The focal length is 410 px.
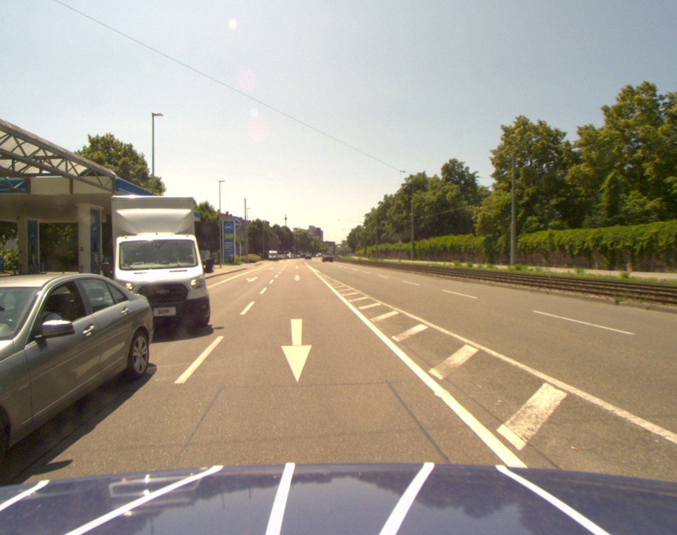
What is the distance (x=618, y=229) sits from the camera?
95.9 ft

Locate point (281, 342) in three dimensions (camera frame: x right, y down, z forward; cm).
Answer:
(-115, 143, 782)

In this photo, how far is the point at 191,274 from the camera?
8.53 meters

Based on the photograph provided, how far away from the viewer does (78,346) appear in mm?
3758

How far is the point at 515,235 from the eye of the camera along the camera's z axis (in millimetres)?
40466

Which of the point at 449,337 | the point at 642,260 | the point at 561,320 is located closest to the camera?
the point at 449,337

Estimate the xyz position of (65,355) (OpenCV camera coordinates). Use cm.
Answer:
(-248, 79, 345)

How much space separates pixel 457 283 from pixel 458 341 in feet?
50.9

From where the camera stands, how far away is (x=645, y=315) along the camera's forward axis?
11.6 metres

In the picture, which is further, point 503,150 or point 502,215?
point 503,150

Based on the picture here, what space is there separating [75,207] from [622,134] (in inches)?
1712

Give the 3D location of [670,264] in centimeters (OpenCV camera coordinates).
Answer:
(1850, -23, 2579)

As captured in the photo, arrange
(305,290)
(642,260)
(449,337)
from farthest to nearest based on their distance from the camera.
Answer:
(642,260) > (305,290) > (449,337)

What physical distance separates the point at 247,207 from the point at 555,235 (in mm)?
46830

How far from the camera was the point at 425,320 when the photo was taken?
10192 millimetres

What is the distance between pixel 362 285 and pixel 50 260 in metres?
47.6

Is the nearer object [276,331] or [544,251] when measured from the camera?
[276,331]

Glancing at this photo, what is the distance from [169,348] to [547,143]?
144 feet

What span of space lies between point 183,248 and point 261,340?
431cm

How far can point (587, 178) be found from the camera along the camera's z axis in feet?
127

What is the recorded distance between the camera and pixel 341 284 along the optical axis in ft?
70.1

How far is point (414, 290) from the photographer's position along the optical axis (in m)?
18.1

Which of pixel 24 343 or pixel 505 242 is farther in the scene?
pixel 505 242
